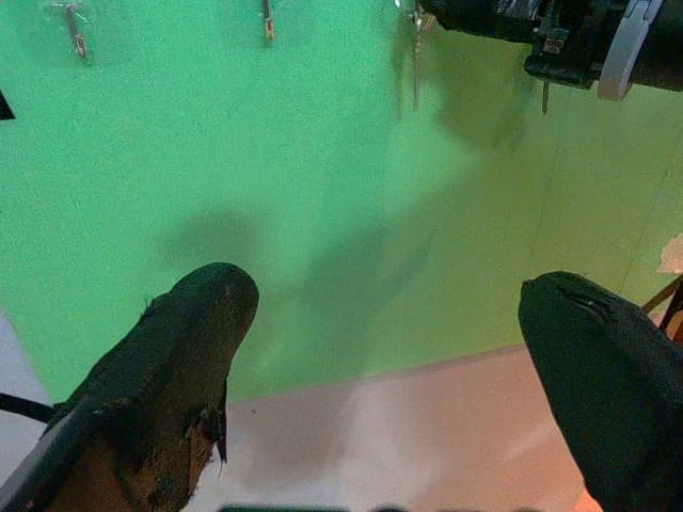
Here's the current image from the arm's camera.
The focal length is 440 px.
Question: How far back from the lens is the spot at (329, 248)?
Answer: It's 32.0 cm away.

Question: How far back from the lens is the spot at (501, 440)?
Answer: It's 50.9 cm away.

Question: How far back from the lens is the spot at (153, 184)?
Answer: It's 26.2 cm away.

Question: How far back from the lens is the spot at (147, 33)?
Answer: It's 22.5 cm away.

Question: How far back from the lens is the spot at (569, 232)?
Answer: It's 38.0 cm away.

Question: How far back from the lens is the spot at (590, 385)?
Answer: It's 7.4 cm away.

